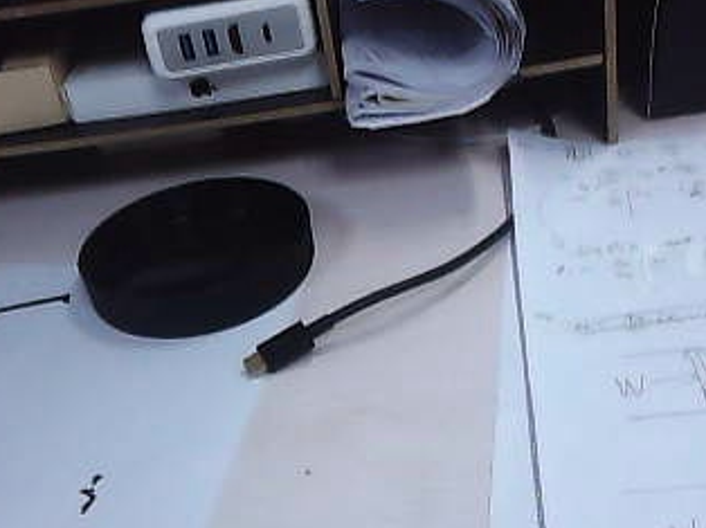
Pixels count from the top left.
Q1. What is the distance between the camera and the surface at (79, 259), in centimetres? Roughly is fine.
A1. That's 43 centimetres.

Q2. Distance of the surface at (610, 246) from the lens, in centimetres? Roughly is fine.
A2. Looks like 41 centimetres.

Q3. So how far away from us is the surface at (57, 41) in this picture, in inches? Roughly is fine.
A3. I'd estimate 19 inches.

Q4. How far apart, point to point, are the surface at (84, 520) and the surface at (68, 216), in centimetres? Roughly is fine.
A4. It comes to 21 centimetres.

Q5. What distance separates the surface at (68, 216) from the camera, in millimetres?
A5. About 502 millimetres from the camera.

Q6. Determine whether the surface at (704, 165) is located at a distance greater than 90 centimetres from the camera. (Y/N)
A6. N

